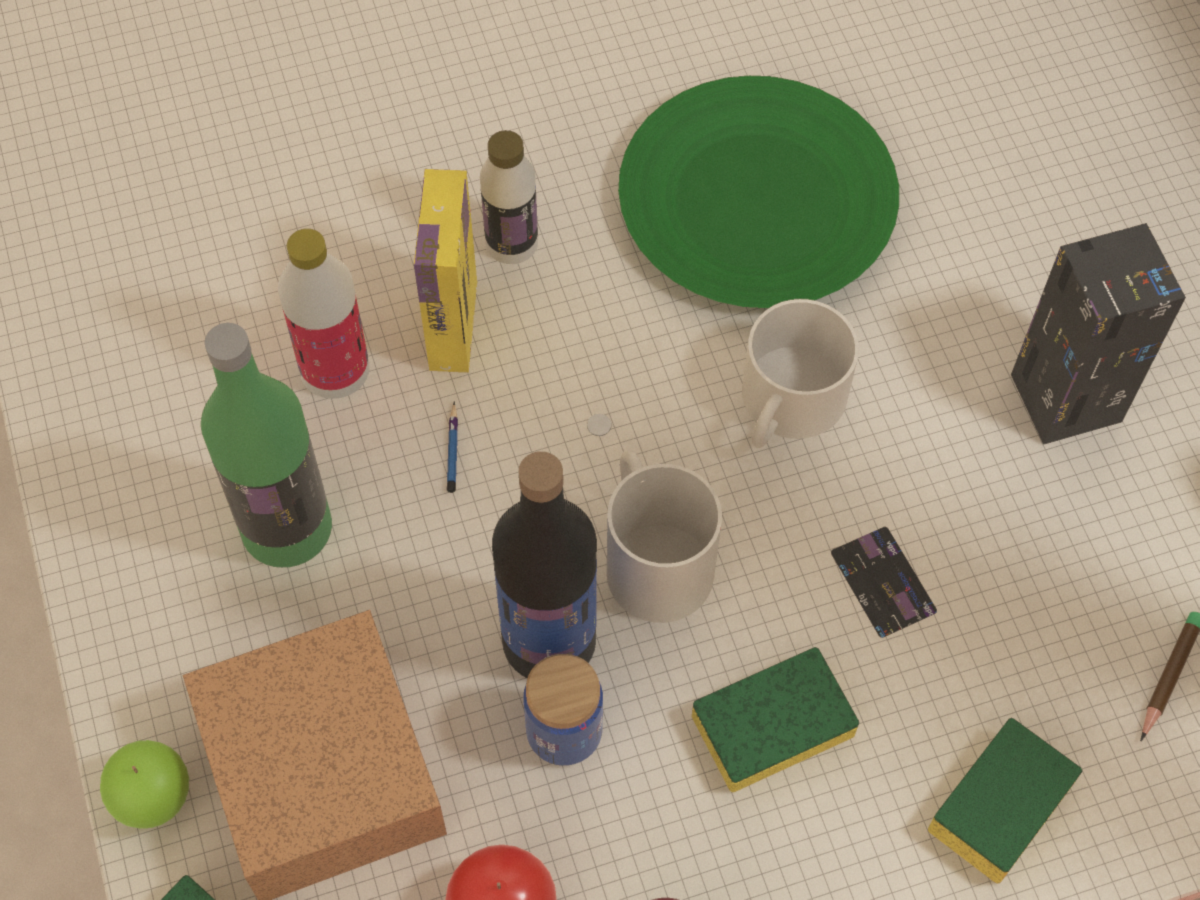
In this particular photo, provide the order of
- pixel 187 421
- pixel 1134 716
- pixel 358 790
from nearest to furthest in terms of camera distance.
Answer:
1. pixel 358 790
2. pixel 1134 716
3. pixel 187 421

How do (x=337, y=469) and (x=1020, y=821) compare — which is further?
(x=337, y=469)

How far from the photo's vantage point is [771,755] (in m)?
1.50

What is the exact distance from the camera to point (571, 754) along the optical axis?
1.50m

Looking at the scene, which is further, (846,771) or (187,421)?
(187,421)

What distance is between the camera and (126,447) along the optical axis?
5.437ft

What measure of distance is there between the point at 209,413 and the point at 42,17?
63.1 centimetres

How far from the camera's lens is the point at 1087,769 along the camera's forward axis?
1.53 meters

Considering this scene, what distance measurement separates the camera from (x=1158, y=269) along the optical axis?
4.931 feet

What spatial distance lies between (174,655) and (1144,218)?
36.76 inches

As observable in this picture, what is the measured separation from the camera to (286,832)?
1.43 m

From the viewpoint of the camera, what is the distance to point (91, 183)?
1.78 meters

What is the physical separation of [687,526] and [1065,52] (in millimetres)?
624

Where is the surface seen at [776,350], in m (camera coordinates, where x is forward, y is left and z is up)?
(1.699, -0.153, 0.086)

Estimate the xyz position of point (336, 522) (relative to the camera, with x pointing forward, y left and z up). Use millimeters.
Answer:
(1626, 219, -60)

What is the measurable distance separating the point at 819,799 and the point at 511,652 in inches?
10.44

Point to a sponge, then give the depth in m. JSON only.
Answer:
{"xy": [774, 719], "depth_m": 1.516}

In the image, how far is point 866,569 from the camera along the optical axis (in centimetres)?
160.8

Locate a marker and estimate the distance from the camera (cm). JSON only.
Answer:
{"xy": [1172, 671], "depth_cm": 155.5}
